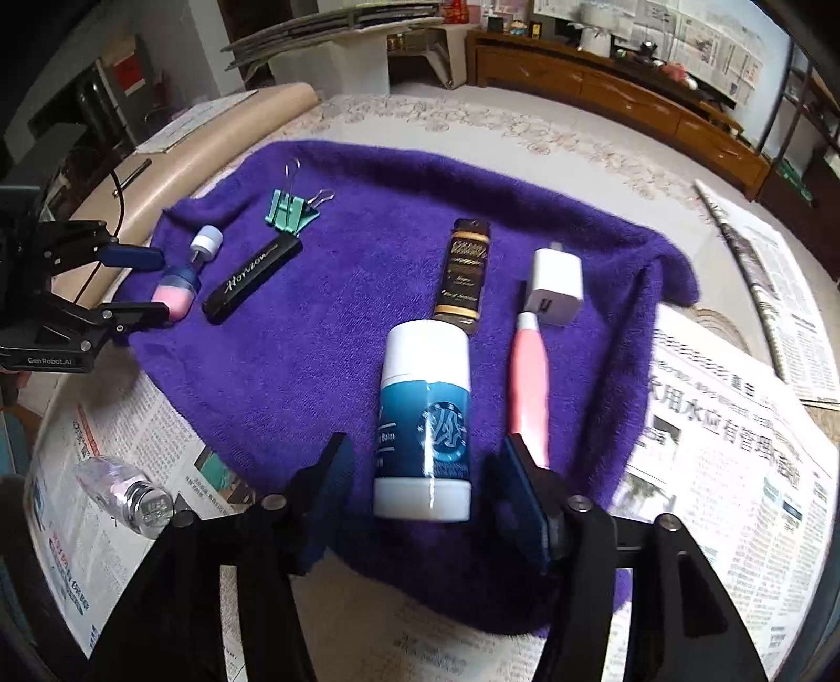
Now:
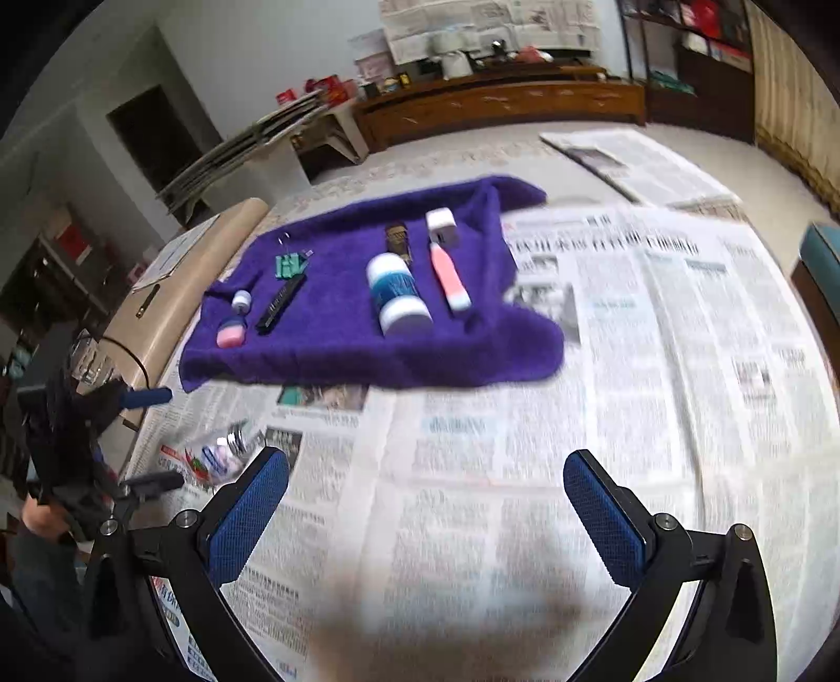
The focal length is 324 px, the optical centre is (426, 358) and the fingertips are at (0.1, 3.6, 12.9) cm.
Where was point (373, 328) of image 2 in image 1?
[362, 430]
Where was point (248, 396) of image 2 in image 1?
[167, 419]
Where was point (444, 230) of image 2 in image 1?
[558, 299]
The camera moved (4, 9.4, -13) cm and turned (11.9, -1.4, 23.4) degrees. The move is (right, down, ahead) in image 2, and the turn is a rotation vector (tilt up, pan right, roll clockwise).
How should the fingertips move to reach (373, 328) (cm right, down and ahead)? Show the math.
Match in image 1: (362, 430)
Lens distortion: small
Corrected for the turn = (362, 430) rotated by (-11.9, 1.4, -23.4) degrees = (416, 523)
Shift in y = 523 - 328 = 195 px
Pixels from centre = 523 - 358 = 165 px
Depth = (focal length * move down - pixels from centre * move ahead) / shift = (324 * 9.4 - 165 * (-13)) / 195 = (3045.6 - (-2145)) / 195 = 5190.6 / 195 = 26.6 cm
Right of the camera = (x - centre x) * depth / focal length = (373 - 426) * 26.6 / 324 = -4.4 cm
Down from the camera = (y - centre y) * depth / focal length = (328 - 358) * 26.6 / 324 = -2.5 cm
From the fingertips = (right, down, depth) - fingertips = (-4.4, -2.5, 26.6) - (0.1, 3.6, 12.9) = (-4.5, -6.1, 13.7) cm
Between the fingers? no
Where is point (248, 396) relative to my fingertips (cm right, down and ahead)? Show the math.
Match in image 1: (167, 419)
Lens distortion: too large to triangulate
Estimated depth: about 27.0 cm
Right of the camera: about -16.8 cm
Down from the camera: about 3.5 cm
From the fingertips = (right, down, depth) - fingertips = (-16.8, 3.5, 27.0) - (0.1, 3.6, 12.9) = (-16.9, -0.1, 14.1) cm
Between the fingers? no
